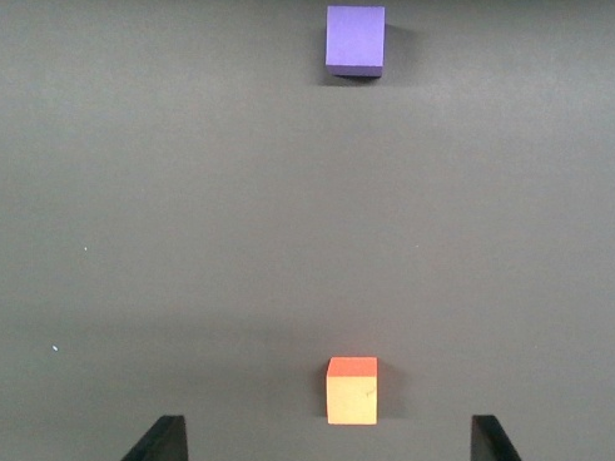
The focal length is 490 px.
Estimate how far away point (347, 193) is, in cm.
60.3
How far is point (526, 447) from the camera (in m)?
0.651
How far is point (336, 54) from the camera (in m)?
0.525
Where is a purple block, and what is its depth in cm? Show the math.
Location: (355, 28)
Endpoints: (327, 41), (383, 41)
Span in pixels = 383 - 327 = 56 px
True span ~ 6.1 cm
Depth = focal length * true span / span in pixels = 490 * 6.1 / 56 = 53.4 cm
